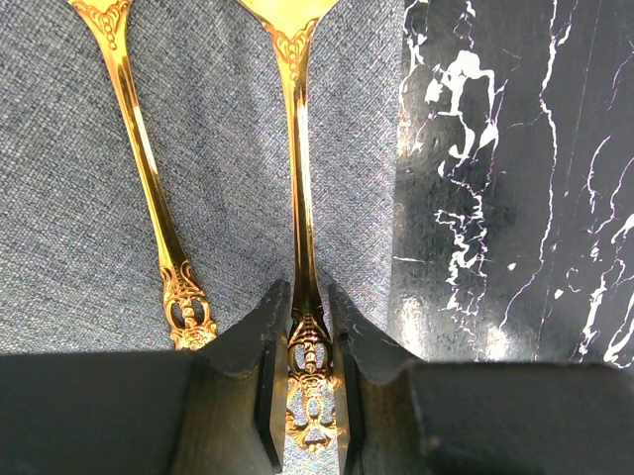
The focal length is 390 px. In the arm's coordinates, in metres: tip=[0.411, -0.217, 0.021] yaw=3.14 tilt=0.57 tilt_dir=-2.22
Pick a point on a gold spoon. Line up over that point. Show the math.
Gold spoon: pixel (289, 20)
Where the gripper would land: (313, 291)
Error right in the picture ~ -0.008 m
Error up in the picture ~ 0.091 m
Picture right, in the arm's axes = (cos(yaw), sin(yaw)) = (cos(3.14), sin(3.14)) = (-1.000, 0.002)
Picture up, in the arm's axes = (-sin(yaw), cos(yaw)) = (-0.002, -1.000)
Move = error right * picture right + error up * picture up = -0.008 * (-1.000, 0.002) + 0.091 * (-0.002, -1.000) = (0.008, -0.091) m
Goal = tip + move = (0.411, -0.217) + (0.008, -0.091) = (0.419, -0.308) m
Length of the move = sqrt(0.008**2 + (-0.091)**2) = 0.091 m
Already lined up (within 0.02 m)? 0.091 >= 0.02, so no
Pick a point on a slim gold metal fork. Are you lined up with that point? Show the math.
Slim gold metal fork: pixel (113, 19)
Where the gripper would land: (313, 291)
Error right in the picture ~ -0.054 m
Error up in the picture ~ 0.090 m
Picture right, in the arm's axes = (cos(yaw), sin(yaw)) = (cos(3.14), sin(3.14)) = (-1.000, 0.002)
Picture up, in the arm's axes = (-sin(yaw), cos(yaw)) = (-0.002, -1.000)
Move = error right * picture right + error up * picture up = -0.054 * (-1.000, 0.002) + 0.090 * (-0.002, -1.000) = (0.054, -0.090) m
Goal = tip + move = (0.411, -0.217) + (0.054, -0.090) = (0.465, -0.307) m
Length of the move = sqrt(0.054**2 + (-0.090)**2) = 0.105 m
Lined up (within 0.02 m)? 0.105 >= 0.02, so no
